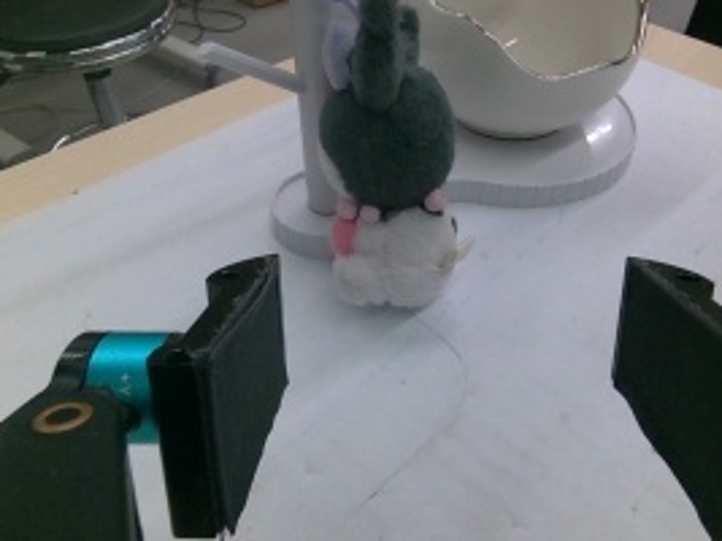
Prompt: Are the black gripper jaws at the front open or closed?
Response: The gripper jaws are wide open.

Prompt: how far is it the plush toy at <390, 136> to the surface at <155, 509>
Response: Around 0.159 metres

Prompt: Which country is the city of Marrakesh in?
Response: Marrakesh is in Morocco.

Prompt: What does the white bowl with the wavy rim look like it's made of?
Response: Glazed ceramic

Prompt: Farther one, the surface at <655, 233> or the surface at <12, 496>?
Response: The surface at <655, 233>

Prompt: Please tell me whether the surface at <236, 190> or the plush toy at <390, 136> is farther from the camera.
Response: The surface at <236, 190>

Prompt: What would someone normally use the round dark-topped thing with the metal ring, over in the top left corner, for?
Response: Sitting on

